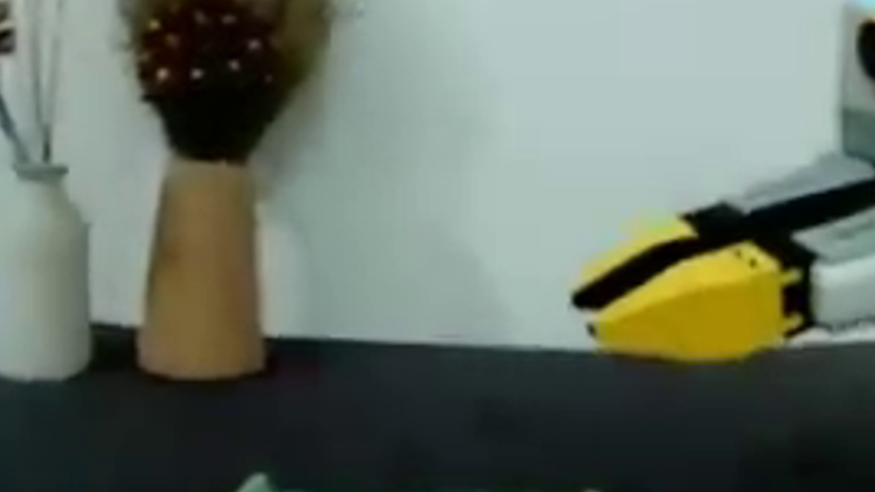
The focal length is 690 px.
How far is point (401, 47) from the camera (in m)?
0.57
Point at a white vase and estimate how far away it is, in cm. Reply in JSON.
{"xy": [37, 323], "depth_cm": 39.3}
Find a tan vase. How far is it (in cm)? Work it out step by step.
Position in the image: (198, 332)
Opposite edges: (152, 268), (257, 268)
Size in the image = 257 - 152 = 105 px
True size: about 6.9 cm
Distance = focal length * true size / size in the image = 690 * 6.9 / 105 = 45.3 cm
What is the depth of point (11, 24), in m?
0.34
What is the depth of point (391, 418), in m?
0.40
